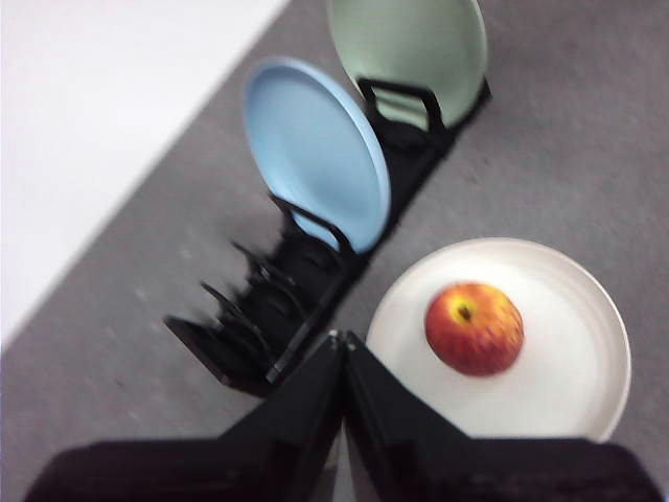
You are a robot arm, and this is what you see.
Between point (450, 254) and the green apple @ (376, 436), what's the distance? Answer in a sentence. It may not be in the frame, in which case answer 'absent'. absent
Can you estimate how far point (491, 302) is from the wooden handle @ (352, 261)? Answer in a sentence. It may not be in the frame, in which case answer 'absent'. absent
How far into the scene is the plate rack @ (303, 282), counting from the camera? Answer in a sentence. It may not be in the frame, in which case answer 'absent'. I'd say 50.7cm.
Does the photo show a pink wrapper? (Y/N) N.
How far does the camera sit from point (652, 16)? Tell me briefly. About 47.0cm from the camera.
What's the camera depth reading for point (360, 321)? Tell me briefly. Roughly 47.4cm from the viewpoint.
